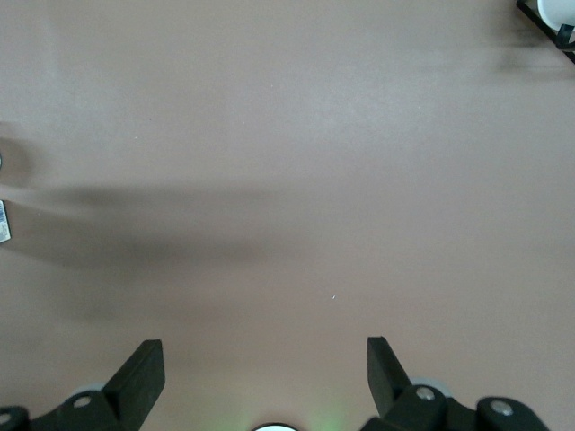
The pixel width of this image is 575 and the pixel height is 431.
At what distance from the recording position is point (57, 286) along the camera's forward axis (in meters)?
0.639

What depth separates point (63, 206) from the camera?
23.83 inches

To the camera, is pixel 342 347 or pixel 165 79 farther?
pixel 342 347

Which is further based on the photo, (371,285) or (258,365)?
(258,365)

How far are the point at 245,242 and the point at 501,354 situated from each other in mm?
518

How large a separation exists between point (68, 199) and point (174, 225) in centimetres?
19.1

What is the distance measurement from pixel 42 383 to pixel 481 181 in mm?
906

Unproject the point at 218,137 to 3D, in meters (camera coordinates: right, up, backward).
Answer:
(-0.117, 0.130, -0.572)

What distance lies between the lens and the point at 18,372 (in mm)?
682

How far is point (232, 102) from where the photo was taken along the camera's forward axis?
55.9cm

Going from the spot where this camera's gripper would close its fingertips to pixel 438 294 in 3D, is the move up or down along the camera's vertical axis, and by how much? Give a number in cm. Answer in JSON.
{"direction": "down", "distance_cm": 7.9}

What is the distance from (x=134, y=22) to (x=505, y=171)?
641mm

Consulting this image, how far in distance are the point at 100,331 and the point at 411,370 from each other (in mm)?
596

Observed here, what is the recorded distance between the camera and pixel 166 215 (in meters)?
0.604

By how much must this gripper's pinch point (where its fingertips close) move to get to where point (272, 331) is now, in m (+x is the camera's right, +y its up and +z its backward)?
(-0.021, -0.154, -0.482)

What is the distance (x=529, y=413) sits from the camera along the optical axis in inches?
3.70

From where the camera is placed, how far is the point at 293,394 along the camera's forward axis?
674mm

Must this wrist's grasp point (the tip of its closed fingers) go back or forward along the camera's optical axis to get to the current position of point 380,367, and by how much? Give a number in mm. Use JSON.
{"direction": "back", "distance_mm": 38}

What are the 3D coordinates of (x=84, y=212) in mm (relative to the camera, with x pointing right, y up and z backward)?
(-362, 8, -607)

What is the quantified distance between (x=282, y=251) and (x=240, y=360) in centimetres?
23.4

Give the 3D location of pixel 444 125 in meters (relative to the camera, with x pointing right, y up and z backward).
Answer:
(0.248, 0.148, -0.556)

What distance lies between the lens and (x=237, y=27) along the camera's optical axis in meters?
0.534

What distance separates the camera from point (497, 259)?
23.72 inches

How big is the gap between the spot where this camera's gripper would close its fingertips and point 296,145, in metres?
0.444
